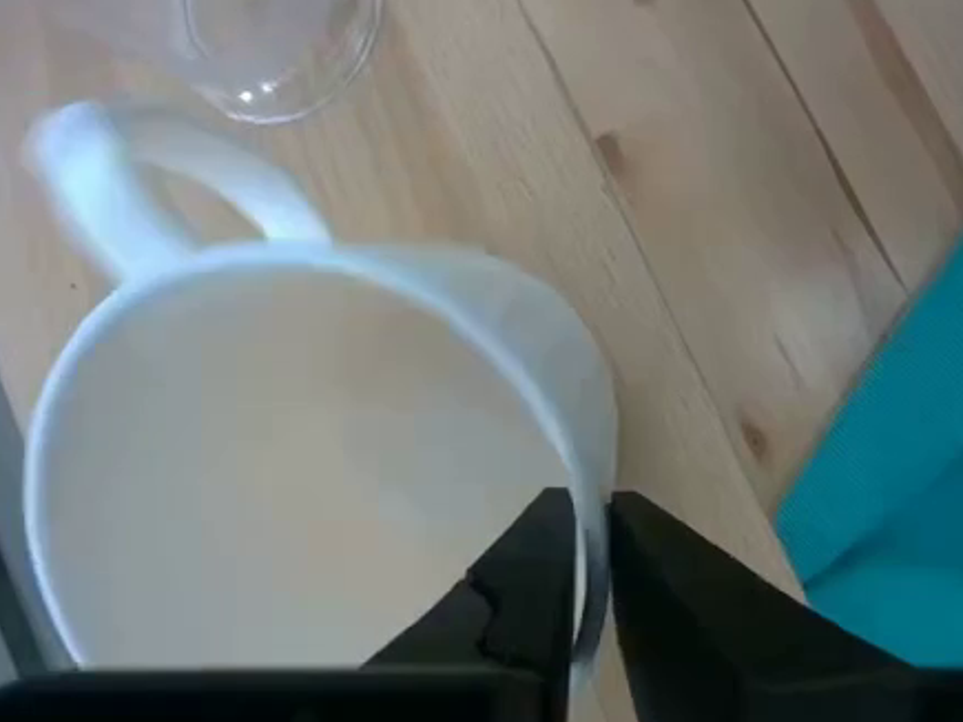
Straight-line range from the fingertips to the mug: six centimetres.
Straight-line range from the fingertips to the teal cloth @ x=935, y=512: twenty-four centimetres.
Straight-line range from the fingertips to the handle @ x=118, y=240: eight centimetres.
